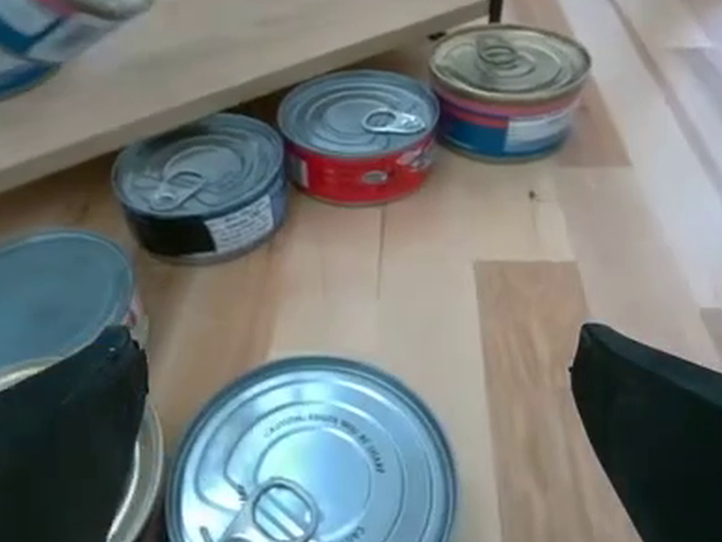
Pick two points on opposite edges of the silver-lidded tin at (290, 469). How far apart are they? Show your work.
True span ≈ 8.4 cm
Endpoints: (173, 469), (454, 469)
Span in pixels = 454 - 173 = 281 px
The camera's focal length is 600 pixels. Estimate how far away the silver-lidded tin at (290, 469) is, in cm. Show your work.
Distance = focal length * true span / span in pixels = 600 * 8.4 / 281 = 17.9 cm
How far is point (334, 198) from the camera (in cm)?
31.7
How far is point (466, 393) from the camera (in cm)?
23.2
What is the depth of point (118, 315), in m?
0.23
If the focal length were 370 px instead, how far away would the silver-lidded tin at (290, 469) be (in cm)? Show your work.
Distance = focal length * true span / span in pixels = 370 * 8.4 / 281 = 11.1 cm
